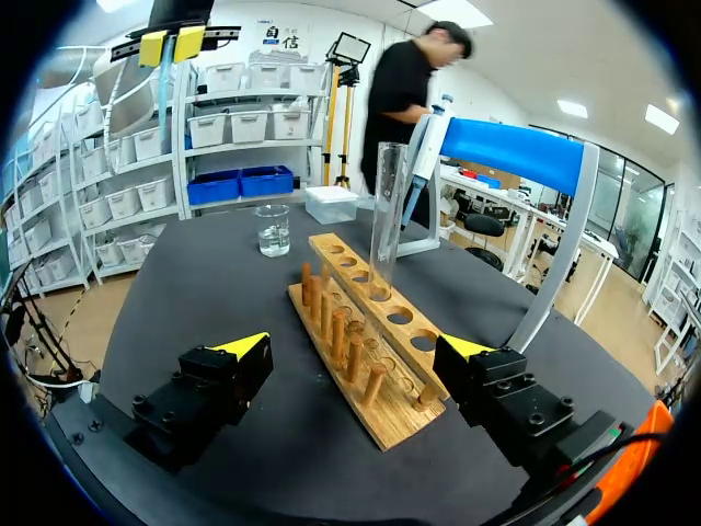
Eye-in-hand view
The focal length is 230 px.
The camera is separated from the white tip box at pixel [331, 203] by 54 centimeters.
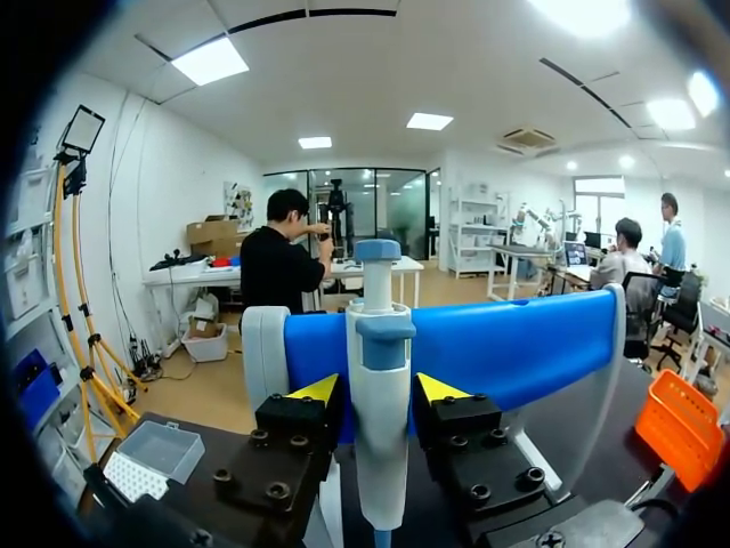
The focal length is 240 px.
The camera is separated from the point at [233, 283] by 142 centimeters.
